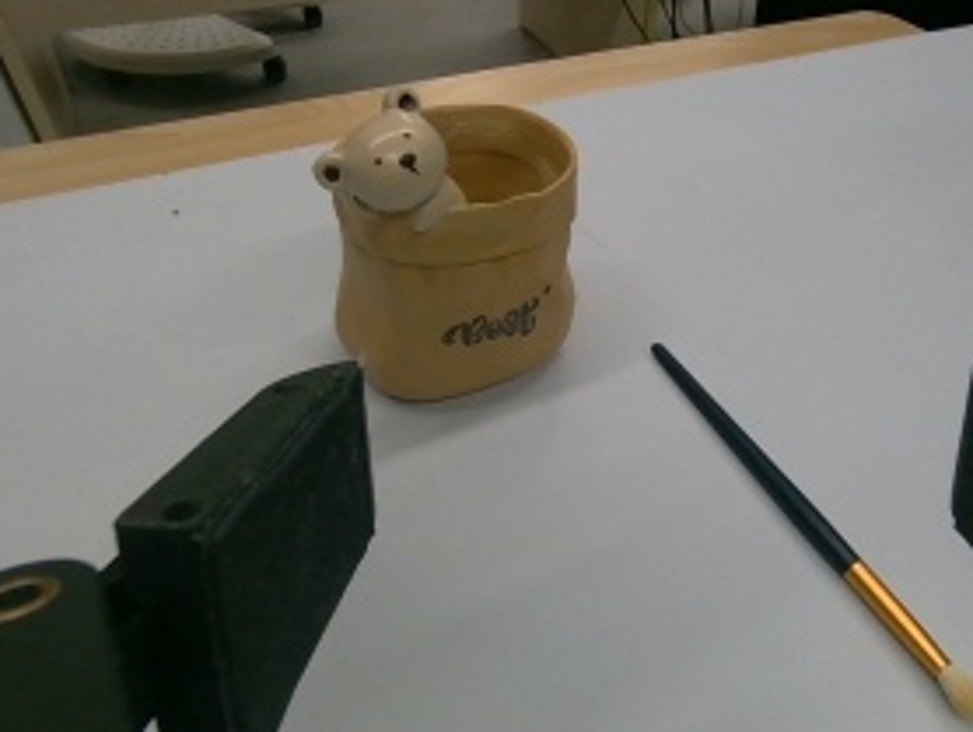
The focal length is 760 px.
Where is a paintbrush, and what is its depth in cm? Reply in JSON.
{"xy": [810, 523], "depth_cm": 23.6}
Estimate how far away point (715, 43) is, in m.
0.580
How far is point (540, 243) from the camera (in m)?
0.241
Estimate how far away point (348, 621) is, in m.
0.208
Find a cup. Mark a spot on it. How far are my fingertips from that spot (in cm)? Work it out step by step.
Where the fingertips would meet: at (650, 407), depth ≈ 11.4 cm
Cup: at (453, 253), depth ≈ 22.6 cm
Ahead = object depth - fingertip depth = 22.6 - 11.4 = 11.2 cm
Right of the fingertips ≈ -4.9 cm
Down from the fingertips ≈ -3.8 cm
Straight-line distance = √(ahead² + right² + down²) = √(11.2² + (-4.9)² + (-3.8)²) = 12.8 cm
